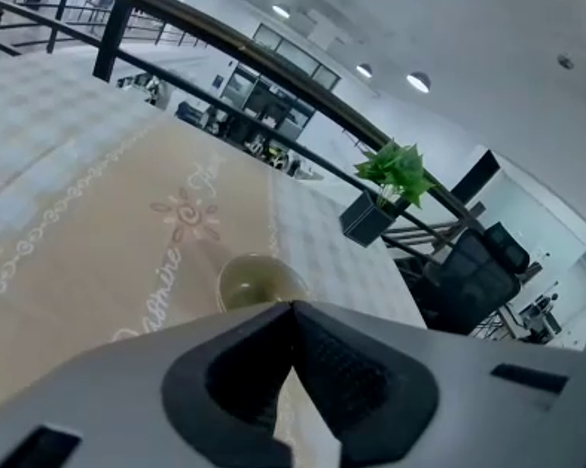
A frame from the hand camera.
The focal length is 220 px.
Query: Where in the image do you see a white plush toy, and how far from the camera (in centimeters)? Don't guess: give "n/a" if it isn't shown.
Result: n/a
